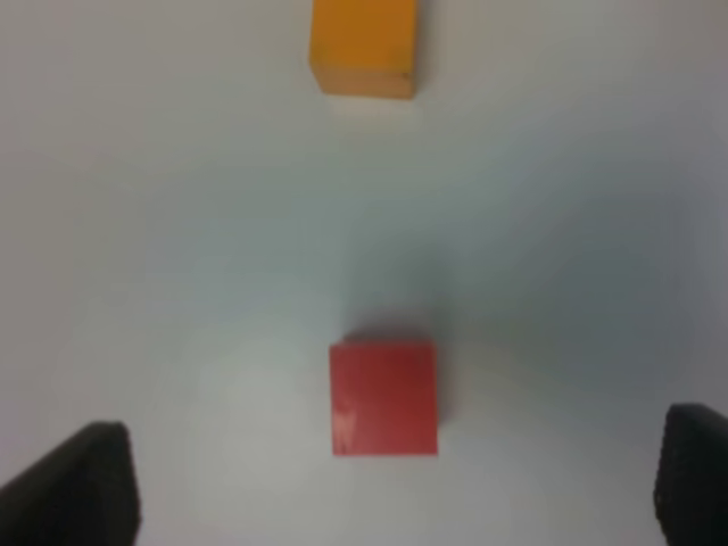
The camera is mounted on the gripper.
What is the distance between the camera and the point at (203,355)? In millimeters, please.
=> about 303 mm
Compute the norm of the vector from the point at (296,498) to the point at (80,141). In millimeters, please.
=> about 184 mm
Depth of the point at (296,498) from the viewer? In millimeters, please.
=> about 296 mm
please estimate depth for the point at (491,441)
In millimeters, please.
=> about 291 mm
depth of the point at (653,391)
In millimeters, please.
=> about 288 mm
